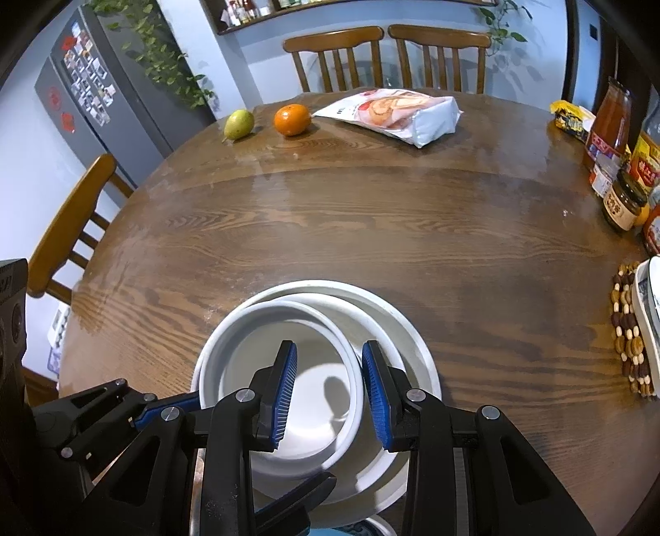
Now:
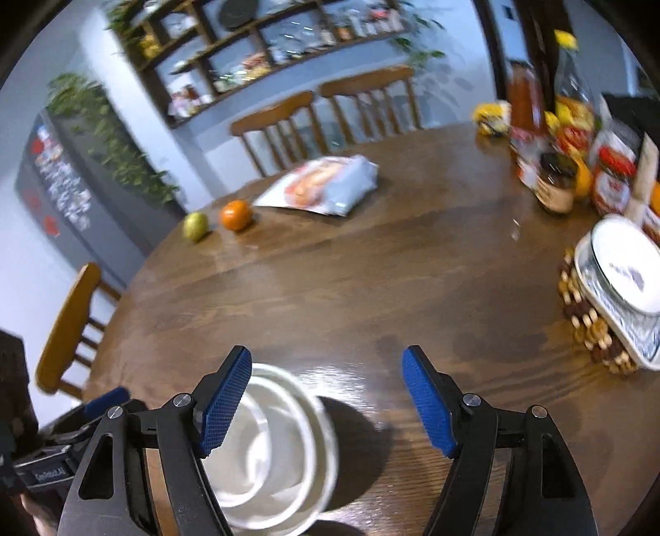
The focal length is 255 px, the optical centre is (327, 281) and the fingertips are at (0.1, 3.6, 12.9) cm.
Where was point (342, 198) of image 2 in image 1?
[424, 129]
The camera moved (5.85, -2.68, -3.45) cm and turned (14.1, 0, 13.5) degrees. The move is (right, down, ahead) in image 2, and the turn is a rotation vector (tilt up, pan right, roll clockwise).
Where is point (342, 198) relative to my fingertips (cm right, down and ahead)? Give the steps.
Match in image 1: (424, 129)
Lens distortion: too large to triangulate
Depth by eye ≈ 33.2 cm
Right of the camera ≈ 1.9 cm
Down from the camera ≈ -11.3 cm
From the fingertips = (right, down, depth) - fingertips = (1.9, -11.3, 33.2) - (0.1, 3.6, 12.9) = (1.8, -14.9, 20.3) cm
Between the fingers? no
